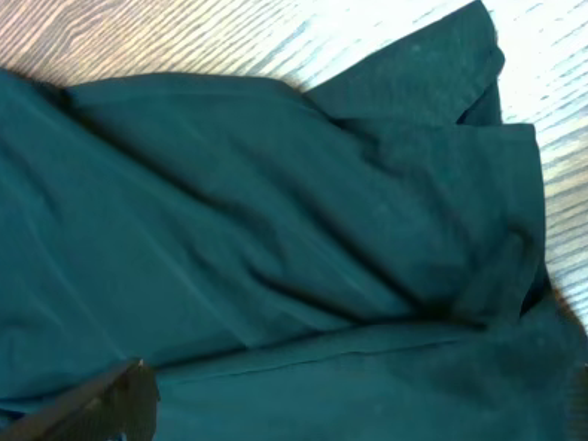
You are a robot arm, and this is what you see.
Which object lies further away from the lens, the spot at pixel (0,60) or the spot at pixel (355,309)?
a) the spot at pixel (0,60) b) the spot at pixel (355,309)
a)
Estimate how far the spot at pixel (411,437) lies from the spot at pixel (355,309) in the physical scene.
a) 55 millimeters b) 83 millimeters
b)
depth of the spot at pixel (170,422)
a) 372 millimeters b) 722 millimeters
a)
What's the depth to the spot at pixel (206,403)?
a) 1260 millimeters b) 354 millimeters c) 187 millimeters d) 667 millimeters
b)
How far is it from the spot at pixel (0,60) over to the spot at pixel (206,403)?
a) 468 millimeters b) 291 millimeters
b)
